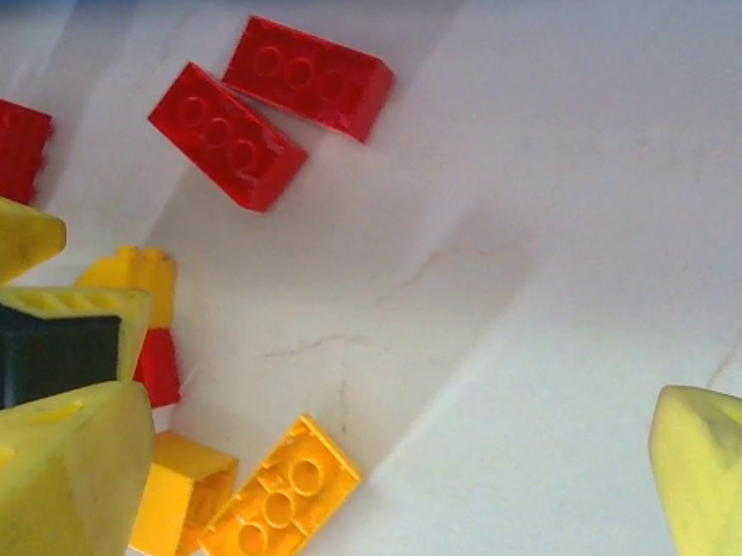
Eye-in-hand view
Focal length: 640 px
Prompt: With scissors working down from the picture's top, which of the red brick at 0,148 or the orange brick at 279,495 do they reach first?
A: the orange brick
B: the red brick
Response: B: the red brick

Prompt: Within the frame, could more equal-width items be lined up side by side to the left of the red brick at 0,148 than to its right?
A: no
B: yes
Response: A: no

Prompt: Using top-left origin pixel coordinates, which of the orange brick at 279,495 or the red brick at 0,148 has the minimum vertical coordinate?
A: the orange brick
B: the red brick
Response: B: the red brick

Prompt: Interpolating halfway from the red brick at 0,148 toward the orange brick at 279,495, is the new point to the left or right of where you started?
A: left
B: right
Response: B: right

Prompt: Seen from the wrist camera, if the orange brick at 279,495 were carried over to a box held by the gripper, which way would the orange brick at 279,495 move, right or left?
A: left
B: right
Response: B: right

